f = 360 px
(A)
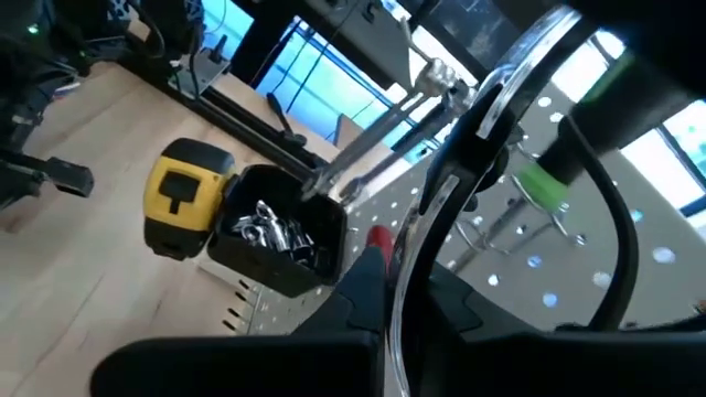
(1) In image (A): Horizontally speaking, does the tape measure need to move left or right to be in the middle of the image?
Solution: right
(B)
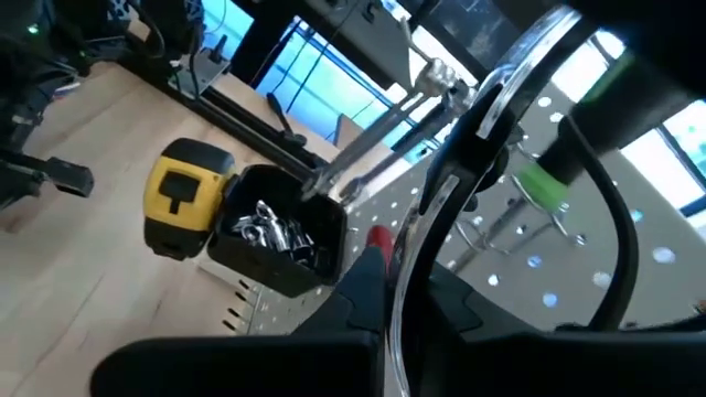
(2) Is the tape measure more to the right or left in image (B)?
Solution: left
